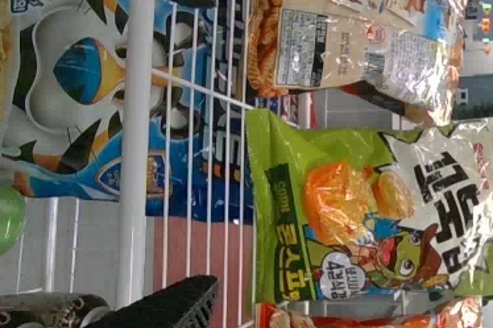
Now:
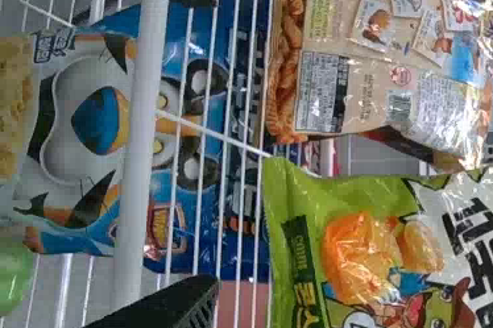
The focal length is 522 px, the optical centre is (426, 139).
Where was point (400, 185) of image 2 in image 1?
[375, 138]
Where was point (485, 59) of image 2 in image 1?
[456, 18]
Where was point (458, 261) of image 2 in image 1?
[427, 208]
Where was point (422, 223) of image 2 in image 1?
[395, 173]
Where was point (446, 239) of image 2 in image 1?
[417, 188]
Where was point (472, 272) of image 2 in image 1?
[440, 218]
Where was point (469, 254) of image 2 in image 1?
[438, 203]
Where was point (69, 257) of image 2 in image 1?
[56, 200]
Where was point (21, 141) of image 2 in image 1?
[5, 90]
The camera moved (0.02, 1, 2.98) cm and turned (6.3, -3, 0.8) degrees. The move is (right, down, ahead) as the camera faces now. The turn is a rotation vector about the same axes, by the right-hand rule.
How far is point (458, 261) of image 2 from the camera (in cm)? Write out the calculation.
Same point in image 1: (427, 208)
Lens distortion: small
Without the rotation = (427, 208) rotated by (-6.3, 3, -0.8) degrees = (456, 267)
Disparity in y = 267 − 261 = 6 px, too small to triangulate
Depth ≈ 40.4 cm
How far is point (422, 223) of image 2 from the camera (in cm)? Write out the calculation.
Same point in image 1: (395, 173)
Lens distortion: small
Without the rotation = (395, 173) rotated by (-6.3, 3, -0.8) degrees = (423, 231)
Disparity in y = 231 − 223 = 8 px, too small to triangulate
Depth ≈ 41.2 cm
